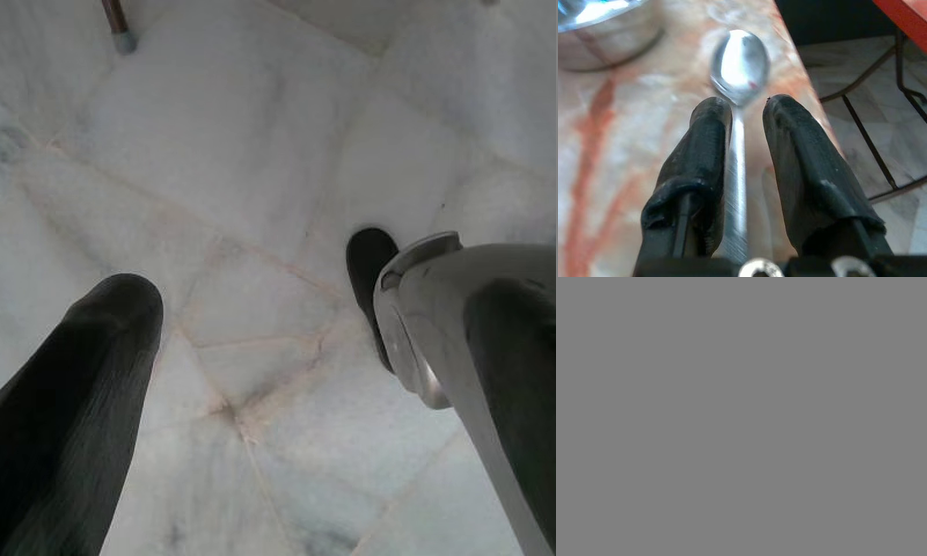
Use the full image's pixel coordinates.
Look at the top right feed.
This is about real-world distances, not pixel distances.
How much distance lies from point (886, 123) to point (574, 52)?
1063mm

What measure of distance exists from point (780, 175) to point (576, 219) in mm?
108

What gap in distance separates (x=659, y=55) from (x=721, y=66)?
0.225ft

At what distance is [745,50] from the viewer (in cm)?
17.0

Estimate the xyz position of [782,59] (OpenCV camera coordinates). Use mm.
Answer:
(32, -61, 186)

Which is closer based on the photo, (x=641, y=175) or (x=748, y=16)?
(x=641, y=175)

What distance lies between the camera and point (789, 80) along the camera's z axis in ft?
0.553

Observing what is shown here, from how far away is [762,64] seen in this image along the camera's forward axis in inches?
6.63

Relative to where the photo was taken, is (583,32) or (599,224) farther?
(583,32)

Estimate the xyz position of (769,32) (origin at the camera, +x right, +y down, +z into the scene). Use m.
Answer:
(0.026, -0.096, 0.215)

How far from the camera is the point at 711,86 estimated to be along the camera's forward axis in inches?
6.72

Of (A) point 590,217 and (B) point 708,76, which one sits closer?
(A) point 590,217

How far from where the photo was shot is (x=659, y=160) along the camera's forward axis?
0.137m

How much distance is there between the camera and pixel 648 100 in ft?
0.553

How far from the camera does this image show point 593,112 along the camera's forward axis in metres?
0.166

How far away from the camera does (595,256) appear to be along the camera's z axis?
0.108 meters

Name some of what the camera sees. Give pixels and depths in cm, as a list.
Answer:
- spoon (737,76): 16.4 cm

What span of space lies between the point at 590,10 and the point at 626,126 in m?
0.154
